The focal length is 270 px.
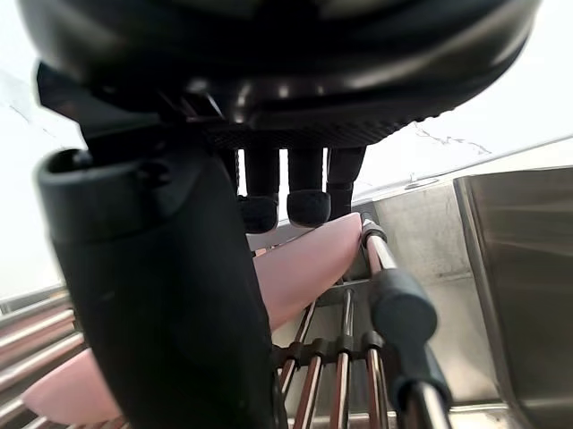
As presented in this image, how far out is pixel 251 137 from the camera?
7.0 cm

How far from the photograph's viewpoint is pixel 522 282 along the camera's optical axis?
0.168 metres

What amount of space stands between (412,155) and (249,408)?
0.358 metres

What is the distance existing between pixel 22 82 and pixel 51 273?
378 millimetres

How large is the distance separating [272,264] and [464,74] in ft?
0.377

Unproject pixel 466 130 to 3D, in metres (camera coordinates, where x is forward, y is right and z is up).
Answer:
(0.333, 0.219, 0.110)

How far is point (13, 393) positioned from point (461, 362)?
0.323 m

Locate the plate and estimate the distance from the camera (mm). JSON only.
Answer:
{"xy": [304, 267], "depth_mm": 145}

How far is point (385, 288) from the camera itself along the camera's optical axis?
62 millimetres

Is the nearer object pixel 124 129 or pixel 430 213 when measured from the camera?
pixel 124 129

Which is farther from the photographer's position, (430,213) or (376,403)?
(430,213)

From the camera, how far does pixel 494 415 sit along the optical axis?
8.67 inches

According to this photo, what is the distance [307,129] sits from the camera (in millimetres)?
66

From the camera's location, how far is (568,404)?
0.185 m

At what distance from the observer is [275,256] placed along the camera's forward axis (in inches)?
5.79

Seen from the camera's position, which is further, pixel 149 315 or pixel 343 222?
pixel 343 222

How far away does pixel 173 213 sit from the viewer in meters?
0.045

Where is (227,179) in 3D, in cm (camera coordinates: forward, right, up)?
(6.1, -1.4, 0.9)
